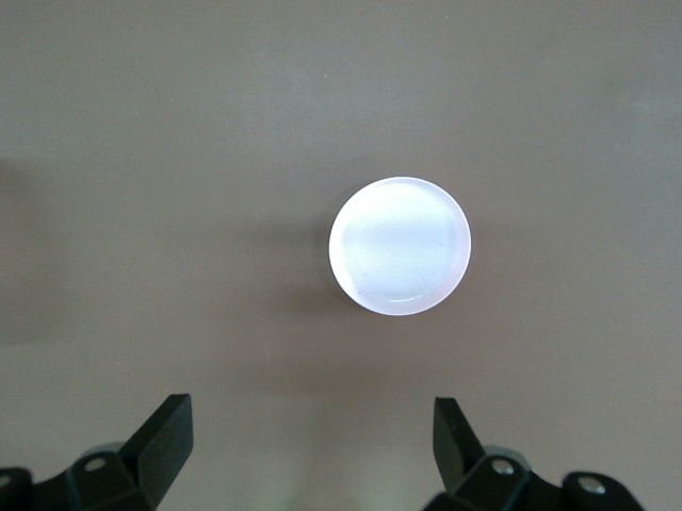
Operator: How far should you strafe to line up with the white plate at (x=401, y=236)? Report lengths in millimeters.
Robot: For the white plate at (x=401, y=236): 91 mm right.
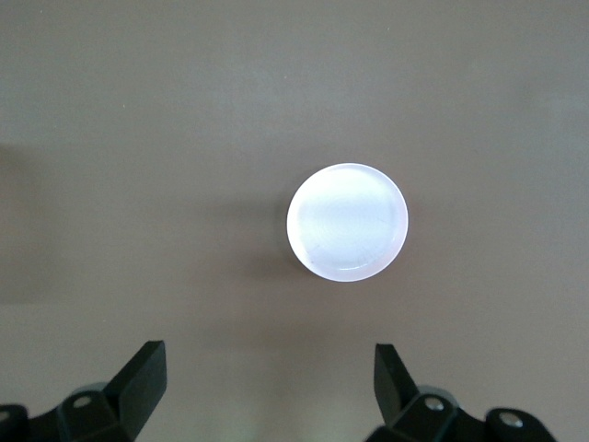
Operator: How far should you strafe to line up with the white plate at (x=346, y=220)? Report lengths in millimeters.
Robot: For the white plate at (x=346, y=220): 92 mm right.
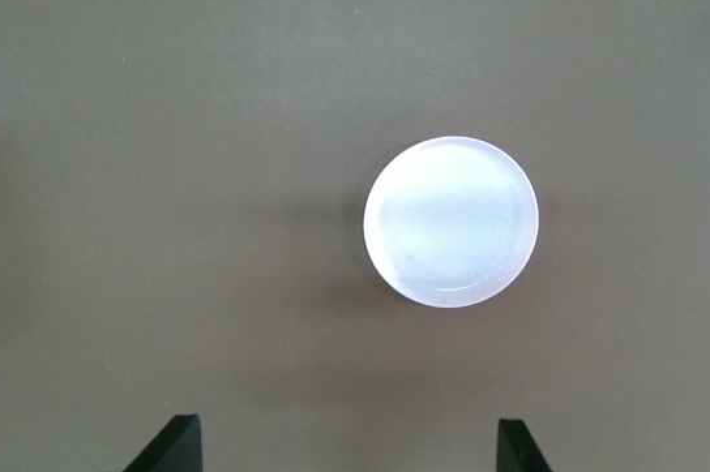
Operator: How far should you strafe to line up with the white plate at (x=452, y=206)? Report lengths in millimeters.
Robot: For the white plate at (x=452, y=206): 85 mm right.
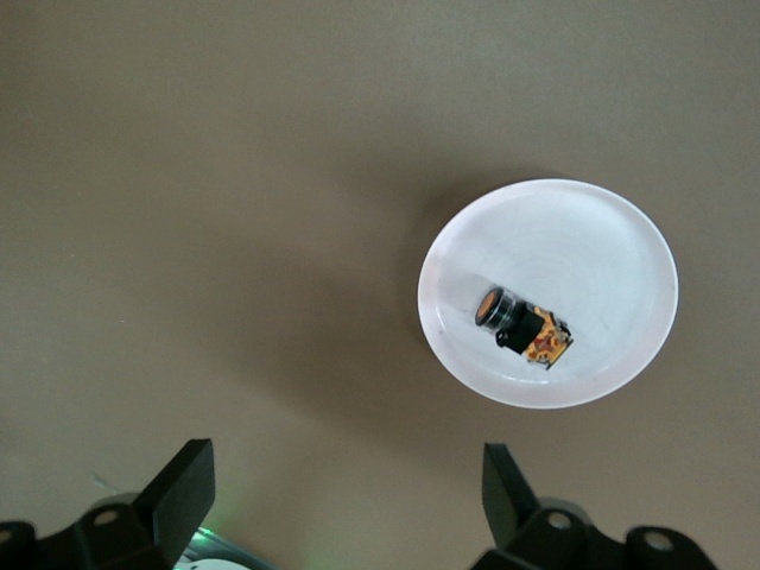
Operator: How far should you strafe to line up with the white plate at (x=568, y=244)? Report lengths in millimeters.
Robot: For the white plate at (x=568, y=244): 148 mm right.
